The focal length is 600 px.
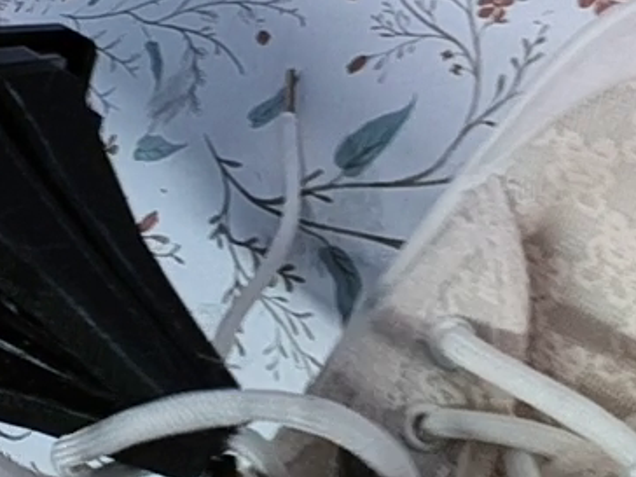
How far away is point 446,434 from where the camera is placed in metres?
0.091

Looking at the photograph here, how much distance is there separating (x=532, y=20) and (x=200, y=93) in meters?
0.133

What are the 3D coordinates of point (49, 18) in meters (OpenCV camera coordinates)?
(-0.177, -0.142, 0.345)

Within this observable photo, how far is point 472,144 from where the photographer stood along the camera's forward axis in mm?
161

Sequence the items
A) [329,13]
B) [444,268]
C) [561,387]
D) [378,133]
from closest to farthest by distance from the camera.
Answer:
[561,387], [444,268], [378,133], [329,13]

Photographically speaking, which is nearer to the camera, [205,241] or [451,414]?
[451,414]

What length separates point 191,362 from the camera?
0.091 meters

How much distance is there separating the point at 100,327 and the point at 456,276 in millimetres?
59

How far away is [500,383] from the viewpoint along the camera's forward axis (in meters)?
0.087

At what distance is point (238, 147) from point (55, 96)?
0.110 meters

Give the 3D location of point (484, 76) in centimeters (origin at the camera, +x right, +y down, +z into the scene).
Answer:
(4.9, -4.6, 16.4)

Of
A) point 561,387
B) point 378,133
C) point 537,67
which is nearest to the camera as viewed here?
point 561,387

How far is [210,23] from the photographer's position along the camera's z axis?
0.243 metres

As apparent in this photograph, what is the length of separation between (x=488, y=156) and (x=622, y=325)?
1.60 inches

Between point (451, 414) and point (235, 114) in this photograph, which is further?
point (235, 114)

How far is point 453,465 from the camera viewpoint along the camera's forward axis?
8.9cm

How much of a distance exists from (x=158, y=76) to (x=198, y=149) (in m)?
0.055

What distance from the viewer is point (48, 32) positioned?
0.126 metres

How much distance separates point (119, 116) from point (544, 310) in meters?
0.214

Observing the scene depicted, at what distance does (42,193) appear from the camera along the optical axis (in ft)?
0.293

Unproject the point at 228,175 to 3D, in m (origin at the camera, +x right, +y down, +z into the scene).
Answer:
(-0.032, -0.022, 0.209)

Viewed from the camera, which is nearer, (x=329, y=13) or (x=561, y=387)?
(x=561, y=387)

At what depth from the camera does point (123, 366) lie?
8.5 centimetres
